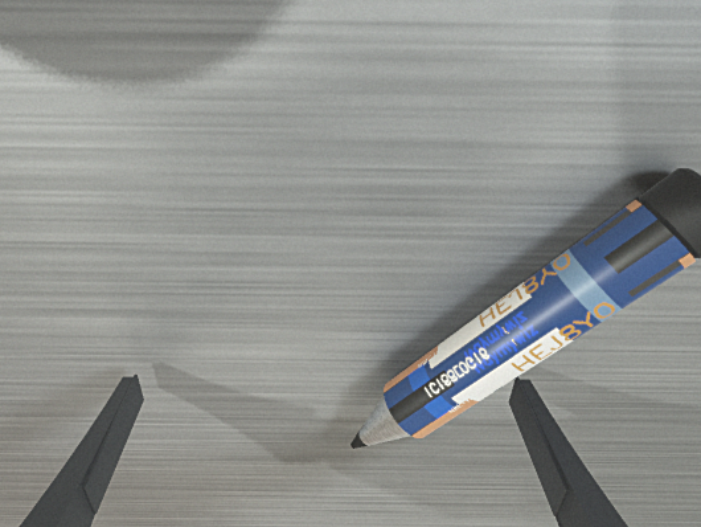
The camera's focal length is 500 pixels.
Camera-to-point (255, 458) range?
[A] 4.4 in
[B] 6.4 in
=> [B]
Using depth, how far is point (327, 388) from the marker at (557, 305)?
[A] 1.7 in
[B] 2.7 in
=> [B]
Is the marker at (557, 305) at less than 3 in from the camera?
[A] Yes
[B] No
=> [B]
How far from the camera would you say point (250, 235) is?
[A] 2.4 in
[B] 4.6 in
=> [B]
Compute the depth of point (455, 264) in camera coordinates.
[A] 1.9 in
[B] 4.8 in
[C] 7.8 in
[D] 3.0 in
=> [B]
